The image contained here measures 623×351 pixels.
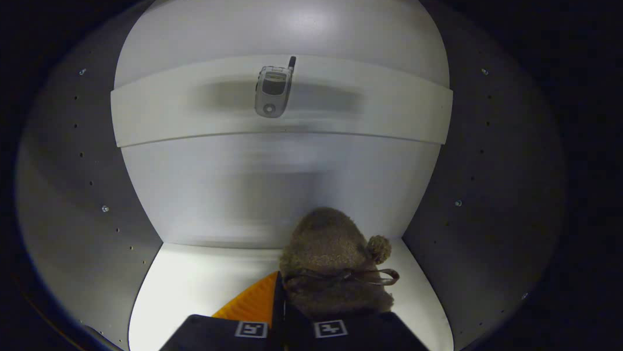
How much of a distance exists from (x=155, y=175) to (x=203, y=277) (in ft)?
0.441

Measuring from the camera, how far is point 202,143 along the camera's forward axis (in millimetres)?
138

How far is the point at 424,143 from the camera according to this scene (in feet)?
0.545

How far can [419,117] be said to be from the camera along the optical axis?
0.151 meters

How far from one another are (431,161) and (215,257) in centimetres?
27.5

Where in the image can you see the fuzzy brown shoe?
(333,253)

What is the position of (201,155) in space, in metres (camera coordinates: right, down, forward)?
(-0.093, -0.022, 0.143)

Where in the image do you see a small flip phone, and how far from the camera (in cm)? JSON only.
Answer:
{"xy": [272, 90], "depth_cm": 12.8}

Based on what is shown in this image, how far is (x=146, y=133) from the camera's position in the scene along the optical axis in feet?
0.397

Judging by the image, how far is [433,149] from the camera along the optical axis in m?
0.171

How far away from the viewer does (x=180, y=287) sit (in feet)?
0.426

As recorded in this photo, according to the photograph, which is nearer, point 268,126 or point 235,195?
point 268,126

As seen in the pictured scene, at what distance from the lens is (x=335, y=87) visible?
133mm

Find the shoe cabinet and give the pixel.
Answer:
[81,207]

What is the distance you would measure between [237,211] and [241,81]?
0.450 ft

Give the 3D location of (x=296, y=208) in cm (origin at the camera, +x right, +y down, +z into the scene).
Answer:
(-1.5, 3.7, 18.5)

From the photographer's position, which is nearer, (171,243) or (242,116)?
(242,116)

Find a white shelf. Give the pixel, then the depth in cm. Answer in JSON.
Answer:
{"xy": [383, 120], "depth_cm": 15.1}

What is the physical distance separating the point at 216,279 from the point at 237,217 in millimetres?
82

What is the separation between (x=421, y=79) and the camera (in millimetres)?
133

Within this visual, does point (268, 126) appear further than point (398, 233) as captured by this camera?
No
